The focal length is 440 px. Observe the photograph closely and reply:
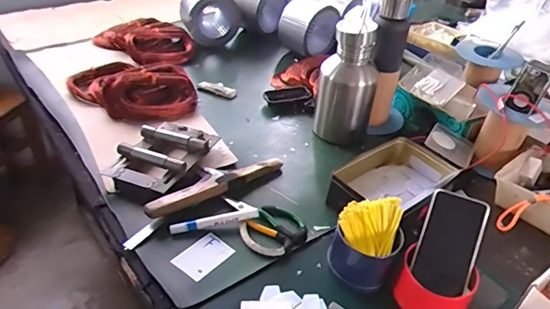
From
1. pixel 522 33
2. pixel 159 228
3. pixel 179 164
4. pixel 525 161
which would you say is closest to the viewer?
pixel 159 228

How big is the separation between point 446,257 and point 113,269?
128.9 cm

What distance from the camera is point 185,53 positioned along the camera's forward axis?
1233 millimetres

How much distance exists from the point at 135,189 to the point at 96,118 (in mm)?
297

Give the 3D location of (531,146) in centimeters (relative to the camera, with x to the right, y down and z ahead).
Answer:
(52.7, -1.7, 91.0)

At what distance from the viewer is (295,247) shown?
701 mm

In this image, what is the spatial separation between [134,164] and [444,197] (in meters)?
0.527

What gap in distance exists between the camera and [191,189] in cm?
75.0

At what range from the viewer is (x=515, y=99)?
0.865 m

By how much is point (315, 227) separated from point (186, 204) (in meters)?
0.219

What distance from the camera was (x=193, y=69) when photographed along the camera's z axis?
1.249 meters

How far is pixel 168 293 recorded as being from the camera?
0.611 metres

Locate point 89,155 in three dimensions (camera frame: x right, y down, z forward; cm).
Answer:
(-37.1, 0.2, 88.2)

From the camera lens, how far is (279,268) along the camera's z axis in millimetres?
672

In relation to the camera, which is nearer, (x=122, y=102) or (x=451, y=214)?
(x=451, y=214)

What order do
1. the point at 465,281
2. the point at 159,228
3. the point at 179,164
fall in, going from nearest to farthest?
1. the point at 465,281
2. the point at 159,228
3. the point at 179,164

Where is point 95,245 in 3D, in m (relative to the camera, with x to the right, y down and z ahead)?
(-0.689, 0.348, 1.694)

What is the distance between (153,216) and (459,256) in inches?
18.47

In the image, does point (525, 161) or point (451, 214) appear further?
point (525, 161)

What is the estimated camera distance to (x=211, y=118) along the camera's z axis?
1.071m

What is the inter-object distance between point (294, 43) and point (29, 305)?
3.974ft

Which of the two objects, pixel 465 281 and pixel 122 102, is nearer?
pixel 465 281

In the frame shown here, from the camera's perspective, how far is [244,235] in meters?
0.717
